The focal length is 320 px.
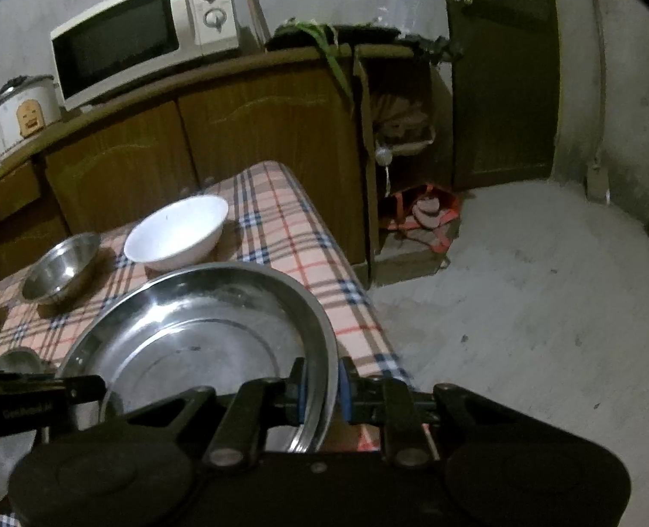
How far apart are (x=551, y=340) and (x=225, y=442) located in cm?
96.4

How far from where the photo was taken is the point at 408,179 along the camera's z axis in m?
0.989

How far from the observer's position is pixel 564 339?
0.719 metres

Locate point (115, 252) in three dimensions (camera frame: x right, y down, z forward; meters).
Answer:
(-0.346, -0.025, 0.447)

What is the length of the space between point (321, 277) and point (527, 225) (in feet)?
4.210

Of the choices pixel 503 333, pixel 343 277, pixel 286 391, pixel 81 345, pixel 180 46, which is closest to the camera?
pixel 286 391

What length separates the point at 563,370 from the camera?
0.639m

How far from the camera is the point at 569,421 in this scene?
0.523m

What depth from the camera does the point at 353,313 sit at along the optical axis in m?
0.279

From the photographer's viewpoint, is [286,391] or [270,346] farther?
[270,346]

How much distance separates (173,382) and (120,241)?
40.6 cm

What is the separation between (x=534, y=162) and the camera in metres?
1.536

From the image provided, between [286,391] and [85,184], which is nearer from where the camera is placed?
[286,391]

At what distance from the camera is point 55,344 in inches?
11.54

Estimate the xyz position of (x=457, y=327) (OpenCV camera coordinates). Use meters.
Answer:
(0.375, 0.175, 0.827)

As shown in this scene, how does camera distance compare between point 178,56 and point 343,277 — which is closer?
point 343,277

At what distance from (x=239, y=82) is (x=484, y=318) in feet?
2.872

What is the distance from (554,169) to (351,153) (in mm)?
1705

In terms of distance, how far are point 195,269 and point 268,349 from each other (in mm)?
88

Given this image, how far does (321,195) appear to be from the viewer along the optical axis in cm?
76.2

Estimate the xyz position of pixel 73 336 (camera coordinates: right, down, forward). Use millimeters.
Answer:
(-318, 86, 304)

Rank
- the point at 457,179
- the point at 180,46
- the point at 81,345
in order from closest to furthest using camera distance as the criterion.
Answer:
the point at 81,345 < the point at 180,46 < the point at 457,179

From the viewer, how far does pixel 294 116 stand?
25.24 inches
